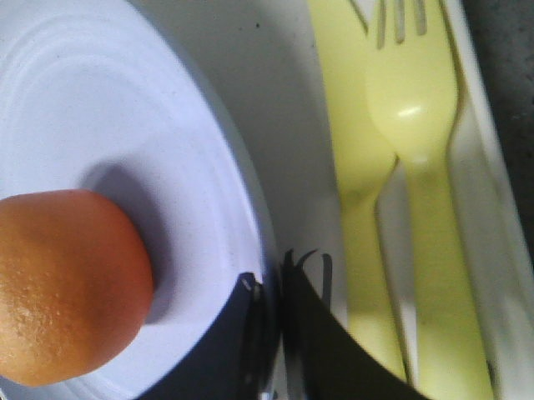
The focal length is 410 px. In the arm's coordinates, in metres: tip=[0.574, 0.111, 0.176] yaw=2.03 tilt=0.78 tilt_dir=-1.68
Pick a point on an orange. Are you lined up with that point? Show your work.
Orange: at (77, 275)
Where the gripper would land if lowered vertically: (337, 282)
Gap right in the picture ≈ -0.057 m
Gap up in the picture ≈ 0.006 m
Picture right, in the arm's axes = (cos(yaw), sin(yaw)) = (cos(2.03), sin(2.03)) = (-0.443, 0.896)
Picture up, in the arm's axes = (-sin(yaw), cos(yaw)) = (-0.896, -0.443)
Move = gap right × picture right + gap up × picture up = -0.057 × (-0.443, 0.896) + 0.006 × (-0.896, -0.443) = (0.020, -0.054) m
Goal = tip + move = (0.574, 0.111) + (0.020, -0.054) = (0.594, 0.057) m
Length of the move = √(0.020² + (-0.054)²) = 0.058 m
Lined up (within 0.02 m)? 0.058 ≥ 0.02, so no
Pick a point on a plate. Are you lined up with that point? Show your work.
Plate: at (106, 112)
Where the gripper would land if lowered vertically: (337, 282)
Gap right in the picture ≈ -0.084 m
Gap up in the picture ≈ 0.066 m
Picture right, in the arm's axes = (cos(yaw), sin(yaw)) = (cos(2.03), sin(2.03)) = (-0.443, 0.896)
Picture up, in the arm's axes = (-sin(yaw), cos(yaw)) = (-0.896, -0.443)
Move = gap right × picture right + gap up × picture up = -0.084 × (-0.443, 0.896) + 0.066 × (-0.896, -0.443) = (-0.022, -0.105) m
Goal = tip + move = (0.574, 0.111) + (-0.022, -0.105) = (0.552, 0.006) m
Length of the move = √((-0.022)² + (-0.105)²) = 0.107 m
Lined up (within 0.02 m)? 0.107 ≥ 0.02, so no
